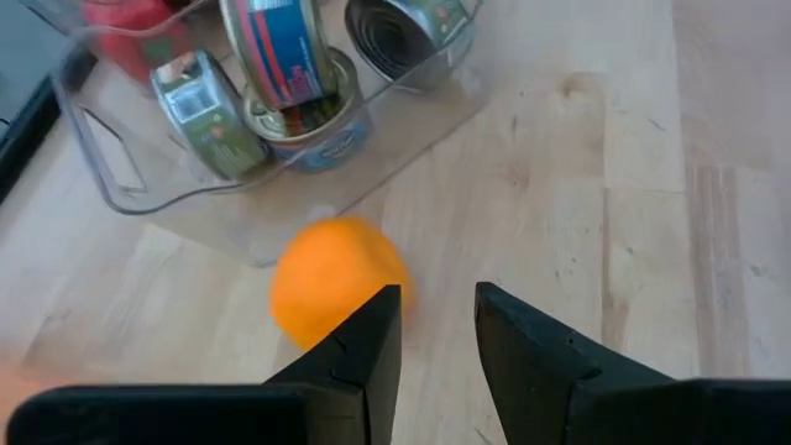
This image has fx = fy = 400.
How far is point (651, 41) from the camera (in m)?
0.295
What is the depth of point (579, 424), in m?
0.055
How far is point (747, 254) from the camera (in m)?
0.222
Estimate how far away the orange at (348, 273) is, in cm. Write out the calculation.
True size ≈ 7.3 cm
Edges: (269, 300), (400, 257)
Apparent size = √((400 - 269)² + (300 - 257)²) = 138 px
Distance = focal length · true size / apparent size = 400 · 7.3 / 138 = 21.2 cm
